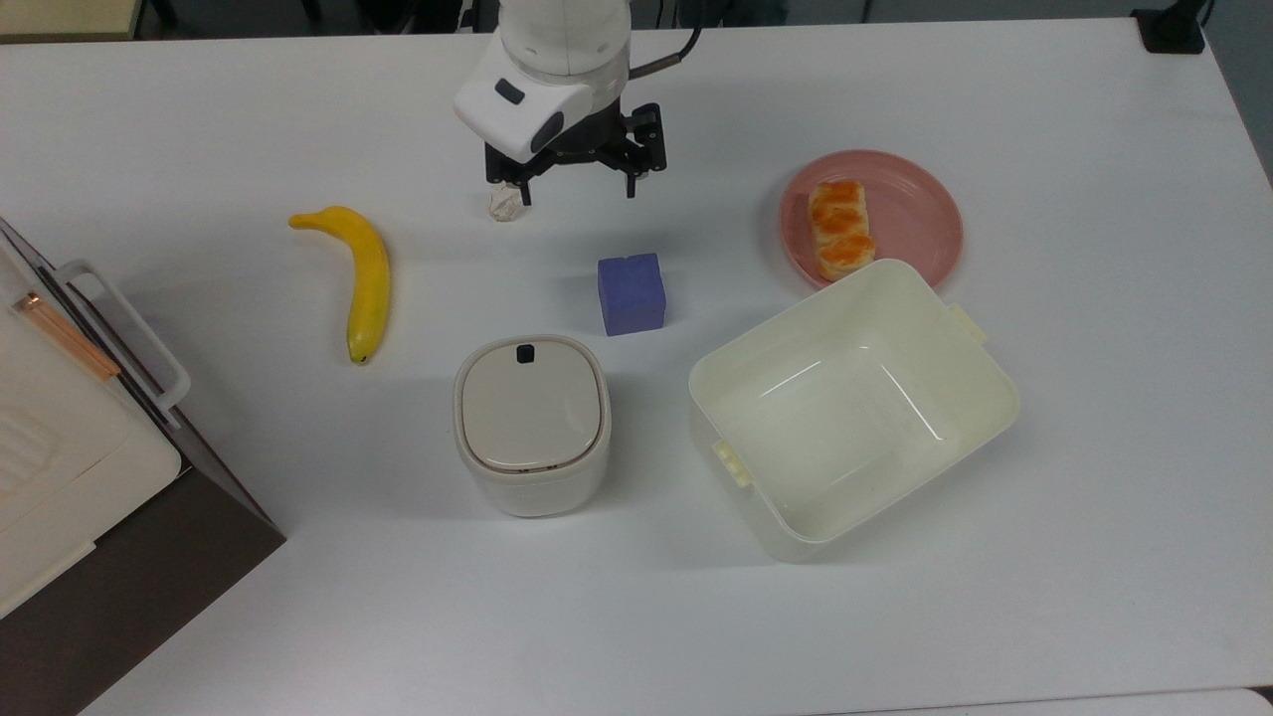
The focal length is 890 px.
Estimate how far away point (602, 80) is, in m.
0.595
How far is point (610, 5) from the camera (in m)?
0.537
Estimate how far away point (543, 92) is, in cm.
58.4
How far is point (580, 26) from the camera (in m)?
0.541
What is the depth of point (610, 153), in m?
0.717
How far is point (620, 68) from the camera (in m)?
0.603
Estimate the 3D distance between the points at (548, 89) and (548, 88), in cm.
0.1
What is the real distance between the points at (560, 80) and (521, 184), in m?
0.182
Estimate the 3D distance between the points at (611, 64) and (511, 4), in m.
0.081
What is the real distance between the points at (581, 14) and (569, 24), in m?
0.011
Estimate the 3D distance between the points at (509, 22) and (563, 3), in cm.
5.9
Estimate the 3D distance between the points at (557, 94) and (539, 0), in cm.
7.4
